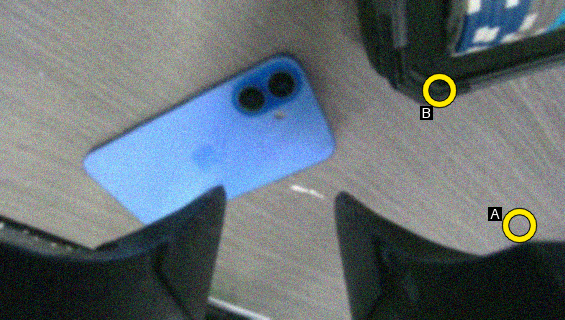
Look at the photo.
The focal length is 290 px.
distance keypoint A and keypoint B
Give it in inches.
8.2

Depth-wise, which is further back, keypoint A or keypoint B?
keypoint A

